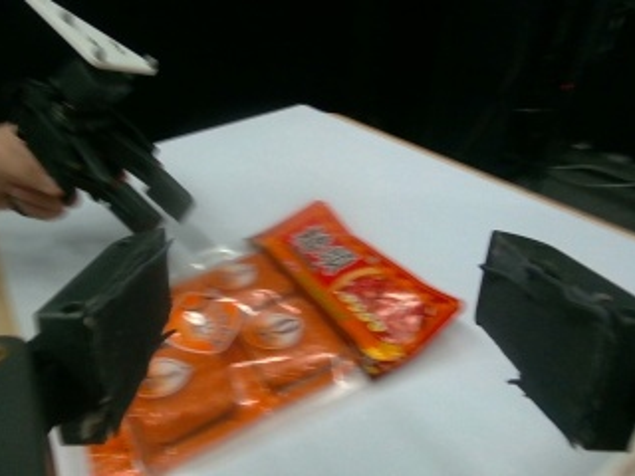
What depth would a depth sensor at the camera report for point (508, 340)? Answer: Point (508, 340) sits about 0.091 meters away.
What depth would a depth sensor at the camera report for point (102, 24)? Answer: Point (102, 24) sits about 1.054 meters away.
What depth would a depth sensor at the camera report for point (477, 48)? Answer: Point (477, 48) sits about 1.449 meters away.
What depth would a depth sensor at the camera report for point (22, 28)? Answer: Point (22, 28) sits about 0.971 meters away.
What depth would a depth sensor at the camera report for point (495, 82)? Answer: Point (495, 82) sits about 1.473 meters away.
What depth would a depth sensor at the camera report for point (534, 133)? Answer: Point (534, 133) sits about 1.786 meters away.
